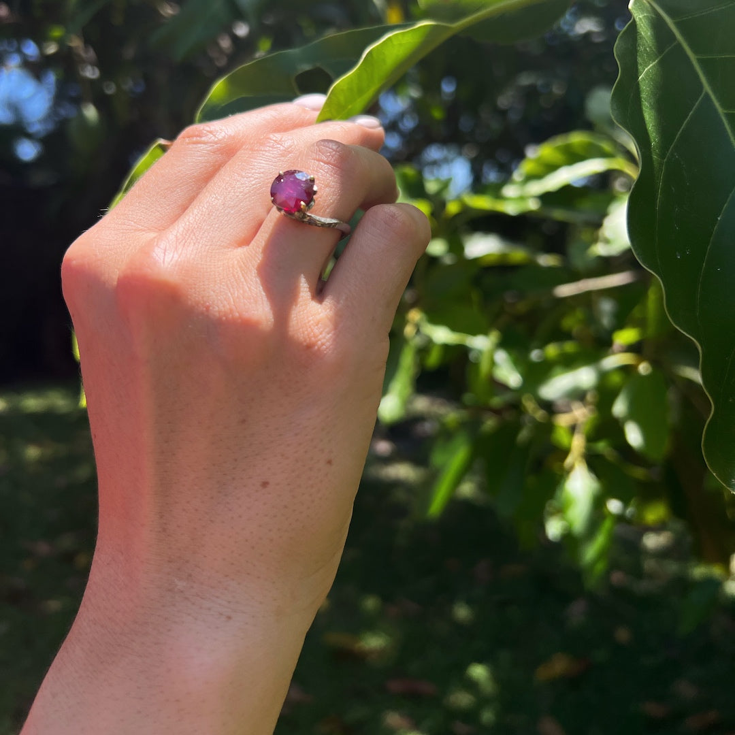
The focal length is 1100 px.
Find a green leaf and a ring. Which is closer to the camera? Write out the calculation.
Green leaf: at (284, 73), depth ≈ 31.3 cm
Ring: at (301, 200), depth ≈ 24.2 cm
Compare the depths: 24.2 < 31.3
Answer: ring
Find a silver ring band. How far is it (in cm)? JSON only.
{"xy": [318, 221], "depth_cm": 24.5}
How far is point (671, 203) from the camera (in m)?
0.255
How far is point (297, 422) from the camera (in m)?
0.245
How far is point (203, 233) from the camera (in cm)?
24.6
